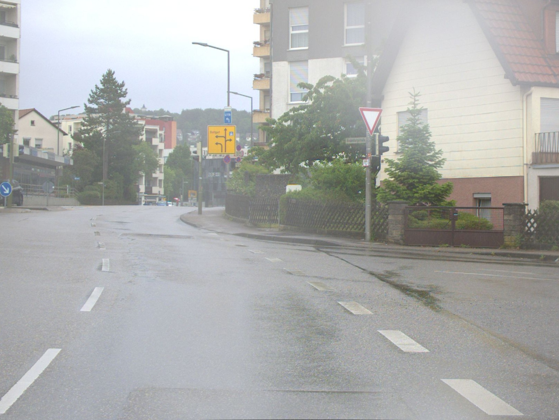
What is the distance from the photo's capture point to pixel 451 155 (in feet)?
118

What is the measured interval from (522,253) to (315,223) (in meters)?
9.09

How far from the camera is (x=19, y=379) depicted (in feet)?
29.6

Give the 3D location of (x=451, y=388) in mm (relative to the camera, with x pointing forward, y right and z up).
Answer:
(9154, 1318, -1357)

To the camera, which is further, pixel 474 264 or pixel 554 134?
pixel 554 134

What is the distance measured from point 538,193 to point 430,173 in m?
3.12

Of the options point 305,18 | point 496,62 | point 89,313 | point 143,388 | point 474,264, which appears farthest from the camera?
point 305,18

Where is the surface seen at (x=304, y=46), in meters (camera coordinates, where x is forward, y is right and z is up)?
(64.83, 1.33, 8.81)

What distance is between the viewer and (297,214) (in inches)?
1410

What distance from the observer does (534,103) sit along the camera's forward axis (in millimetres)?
32571

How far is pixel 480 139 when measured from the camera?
34590 millimetres

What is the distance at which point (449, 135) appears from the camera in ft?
118

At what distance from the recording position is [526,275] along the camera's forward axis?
2012 cm

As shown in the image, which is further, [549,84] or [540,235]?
[549,84]

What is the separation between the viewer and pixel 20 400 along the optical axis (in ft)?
27.2

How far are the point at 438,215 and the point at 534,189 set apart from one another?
9.61ft

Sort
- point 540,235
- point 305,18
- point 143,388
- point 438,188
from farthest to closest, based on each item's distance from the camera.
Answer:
1. point 305,18
2. point 438,188
3. point 540,235
4. point 143,388

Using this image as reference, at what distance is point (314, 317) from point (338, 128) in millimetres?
28701

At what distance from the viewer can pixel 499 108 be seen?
1333 inches

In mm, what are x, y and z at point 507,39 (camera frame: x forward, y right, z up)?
(32984, 6306, 4689)

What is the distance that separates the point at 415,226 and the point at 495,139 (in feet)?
15.3

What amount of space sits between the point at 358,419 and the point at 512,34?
2674 cm

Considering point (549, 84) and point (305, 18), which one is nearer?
point (549, 84)
